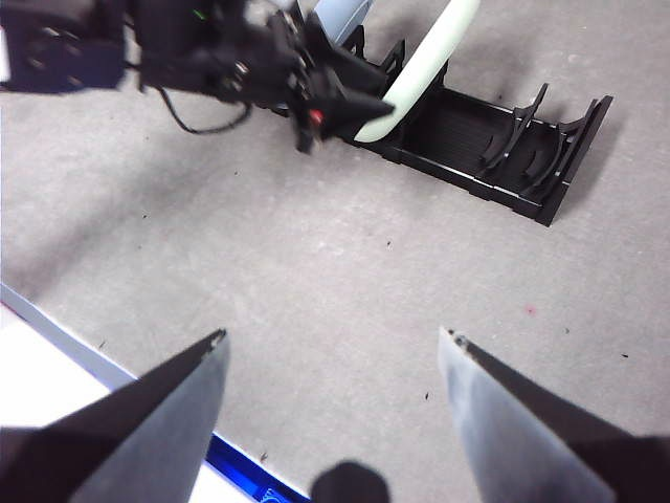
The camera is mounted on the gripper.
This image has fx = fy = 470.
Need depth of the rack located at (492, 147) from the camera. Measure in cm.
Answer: It's about 54.5cm away.
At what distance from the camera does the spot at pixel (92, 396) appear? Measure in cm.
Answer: Somewhere near 49.1cm.
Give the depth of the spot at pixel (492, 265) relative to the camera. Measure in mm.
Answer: Maybe 493mm.
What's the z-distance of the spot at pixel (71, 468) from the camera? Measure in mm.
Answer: The camera is 63mm from the spot at pixel (71, 468).
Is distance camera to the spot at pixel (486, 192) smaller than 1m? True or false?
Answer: true
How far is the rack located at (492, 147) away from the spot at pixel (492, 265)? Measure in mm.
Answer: Roughly 145mm.
